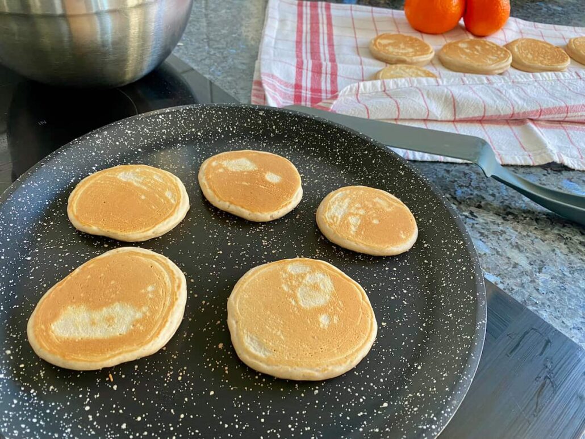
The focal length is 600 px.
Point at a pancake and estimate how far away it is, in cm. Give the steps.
Position in the image: (109, 310)
Edges: (31, 345), (184, 277)
Size in the image = sqrt((184 - 31)^2 + (345 - 277)^2) = 167 px
True size: about 8.5 cm
Distance = focal length * true size / size in the image = 600 * 8.5 / 167 = 30.5 cm
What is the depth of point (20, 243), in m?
0.34
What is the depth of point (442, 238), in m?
0.36
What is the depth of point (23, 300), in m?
0.32
